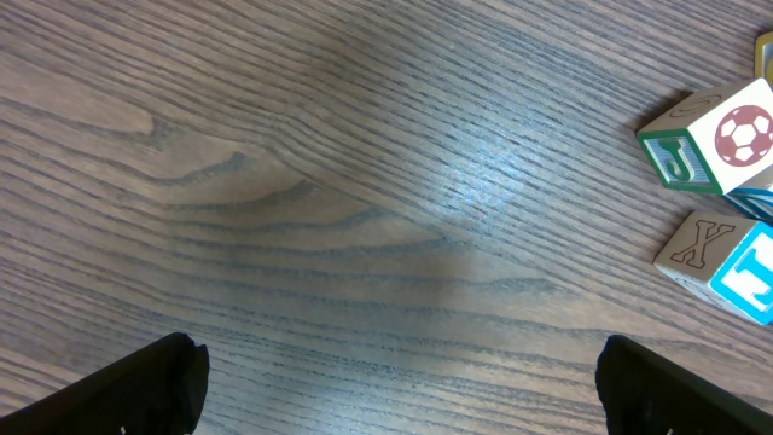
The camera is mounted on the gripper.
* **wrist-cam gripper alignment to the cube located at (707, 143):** Right by 11 cm, then up by 4 cm.
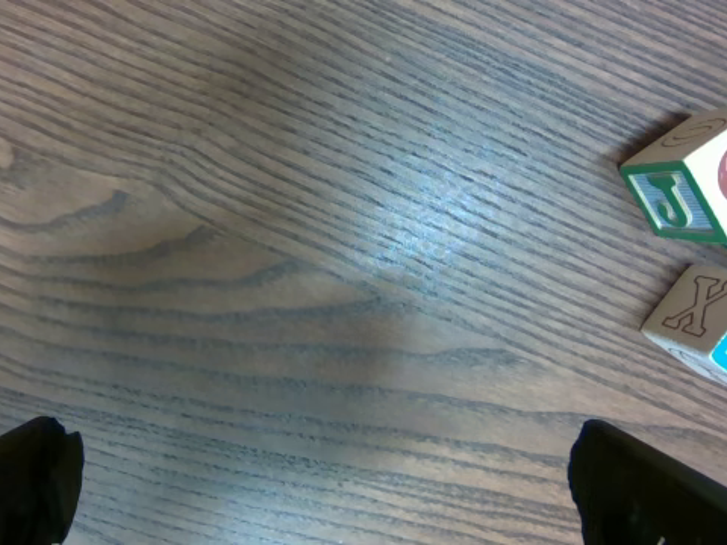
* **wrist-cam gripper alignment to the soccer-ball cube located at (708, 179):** Right by 11 cm, then up by 4 cm.
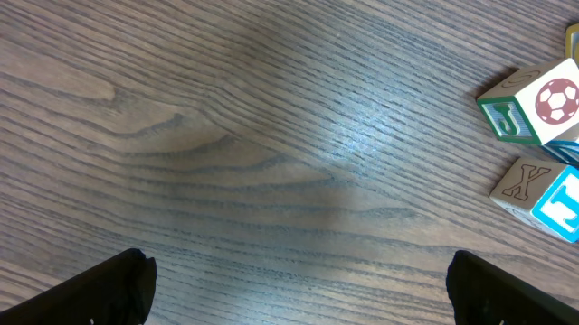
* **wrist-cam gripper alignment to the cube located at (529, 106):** Right by 11 cm, then up by 4 cm.
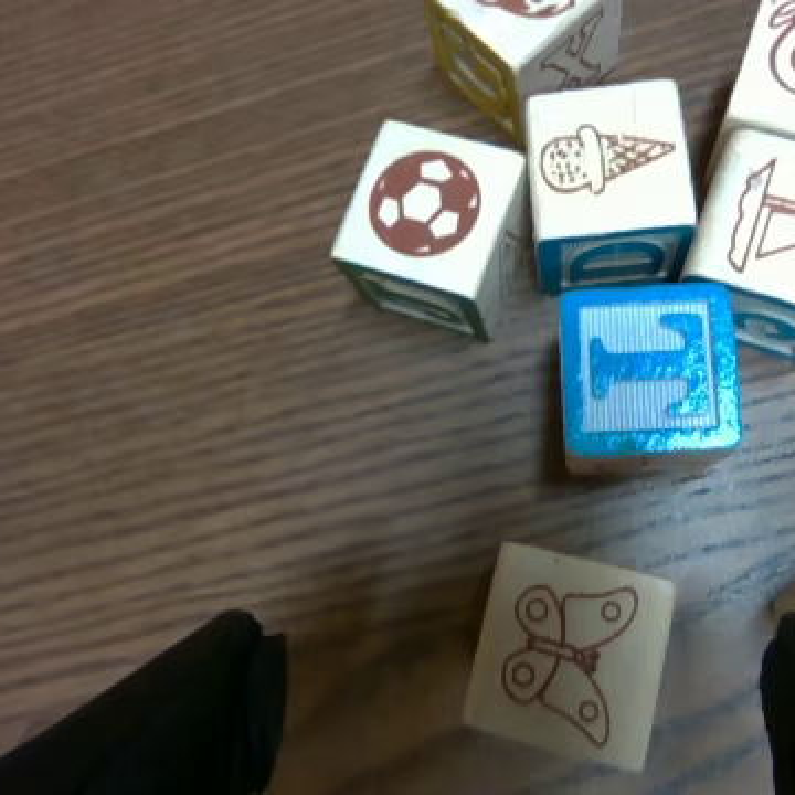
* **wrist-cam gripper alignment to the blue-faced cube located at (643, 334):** Right by 3 cm, then up by 3 cm.
